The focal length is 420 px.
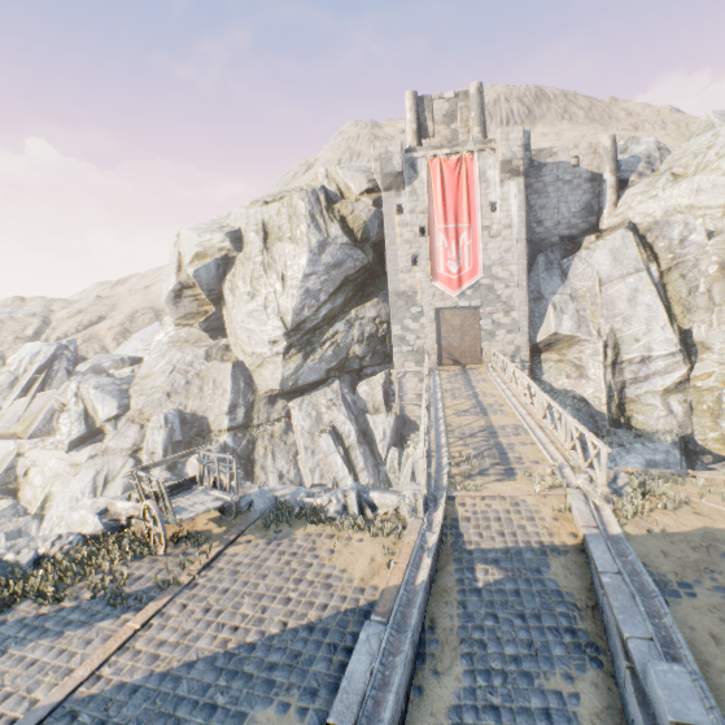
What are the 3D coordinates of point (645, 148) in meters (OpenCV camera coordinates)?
(19.90, -15.10, 27.70)

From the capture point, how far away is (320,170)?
3178 centimetres

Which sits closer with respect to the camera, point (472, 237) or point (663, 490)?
point (663, 490)

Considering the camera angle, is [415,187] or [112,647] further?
[415,187]

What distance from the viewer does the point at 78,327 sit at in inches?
2064

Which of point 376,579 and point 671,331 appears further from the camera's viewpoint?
point 671,331

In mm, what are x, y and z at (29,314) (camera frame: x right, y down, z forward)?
(-44390, -6605, 57576)

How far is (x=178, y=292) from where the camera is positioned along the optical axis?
34.6 m

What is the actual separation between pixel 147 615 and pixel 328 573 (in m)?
3.14

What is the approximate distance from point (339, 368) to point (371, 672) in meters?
24.8

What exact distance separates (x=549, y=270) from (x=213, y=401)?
25.3 meters

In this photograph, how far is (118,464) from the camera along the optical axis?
92.0 ft

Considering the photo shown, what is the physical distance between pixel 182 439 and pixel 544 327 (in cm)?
2508

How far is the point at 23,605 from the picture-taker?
821 centimetres

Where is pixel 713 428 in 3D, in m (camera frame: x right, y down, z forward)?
(18.15, 3.37, 20.65)

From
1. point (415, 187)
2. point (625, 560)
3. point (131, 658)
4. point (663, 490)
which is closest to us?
point (131, 658)

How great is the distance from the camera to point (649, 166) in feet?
87.9

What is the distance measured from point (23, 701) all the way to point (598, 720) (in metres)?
7.99

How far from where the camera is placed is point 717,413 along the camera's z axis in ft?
67.3

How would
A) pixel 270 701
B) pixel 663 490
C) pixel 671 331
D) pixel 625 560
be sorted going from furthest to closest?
pixel 671 331 → pixel 663 490 → pixel 625 560 → pixel 270 701

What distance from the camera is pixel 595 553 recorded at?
7725mm

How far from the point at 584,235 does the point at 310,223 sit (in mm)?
19019

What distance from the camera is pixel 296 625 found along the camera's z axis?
6976 millimetres
